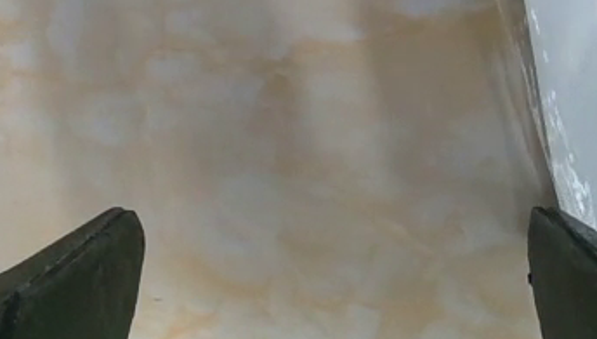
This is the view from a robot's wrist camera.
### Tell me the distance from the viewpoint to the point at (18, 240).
0.188 metres

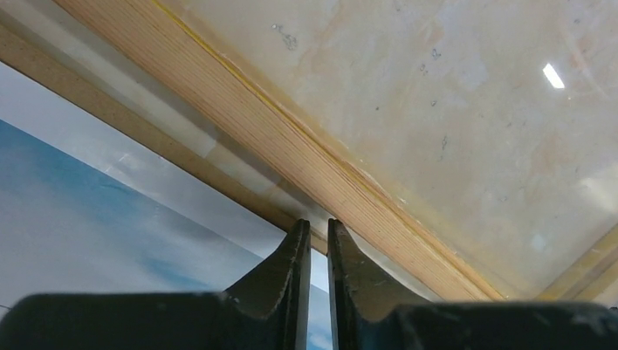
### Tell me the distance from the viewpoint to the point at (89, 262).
0.132 metres

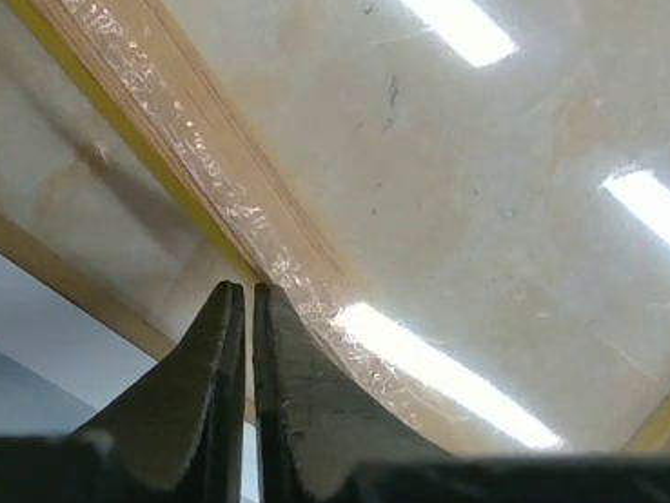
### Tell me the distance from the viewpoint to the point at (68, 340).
0.144 metres

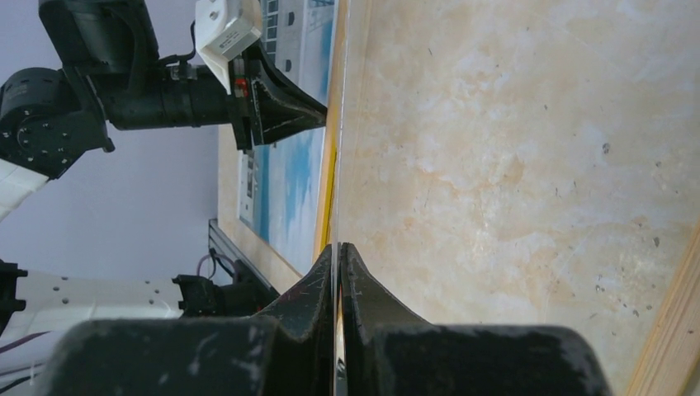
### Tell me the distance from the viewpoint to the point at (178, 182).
0.809 metres

